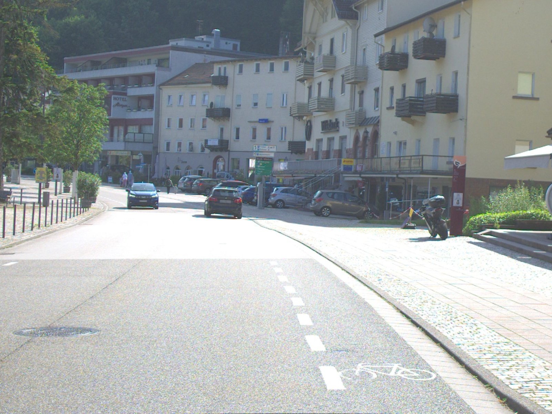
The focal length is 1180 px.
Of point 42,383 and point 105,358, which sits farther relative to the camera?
point 105,358

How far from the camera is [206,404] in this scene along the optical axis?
8322 millimetres

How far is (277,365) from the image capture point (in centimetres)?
1004

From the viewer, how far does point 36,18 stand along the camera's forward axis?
2437 inches

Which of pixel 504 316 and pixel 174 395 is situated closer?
pixel 174 395

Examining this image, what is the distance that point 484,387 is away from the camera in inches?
364

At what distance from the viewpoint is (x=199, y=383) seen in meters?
9.25

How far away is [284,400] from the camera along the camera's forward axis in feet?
28.3

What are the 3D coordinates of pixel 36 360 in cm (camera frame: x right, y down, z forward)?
(-207, 132, 1025)

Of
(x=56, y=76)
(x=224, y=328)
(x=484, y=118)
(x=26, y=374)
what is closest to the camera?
(x=26, y=374)

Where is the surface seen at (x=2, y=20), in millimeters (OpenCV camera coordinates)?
(-13569, -9162, 58748)

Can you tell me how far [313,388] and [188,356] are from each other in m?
1.88

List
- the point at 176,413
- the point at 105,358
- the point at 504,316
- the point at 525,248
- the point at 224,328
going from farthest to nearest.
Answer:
the point at 525,248, the point at 504,316, the point at 224,328, the point at 105,358, the point at 176,413

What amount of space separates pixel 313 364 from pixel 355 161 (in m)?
67.6

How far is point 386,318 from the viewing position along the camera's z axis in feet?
44.8

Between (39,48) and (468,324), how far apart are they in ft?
152

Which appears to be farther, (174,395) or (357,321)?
(357,321)

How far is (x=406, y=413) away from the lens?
8139mm

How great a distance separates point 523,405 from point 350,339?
370 cm

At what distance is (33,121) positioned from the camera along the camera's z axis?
186ft

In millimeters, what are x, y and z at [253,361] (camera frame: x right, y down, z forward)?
(-194, 1342, 10353)

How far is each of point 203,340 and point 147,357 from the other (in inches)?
51.2

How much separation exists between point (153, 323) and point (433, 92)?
200 feet
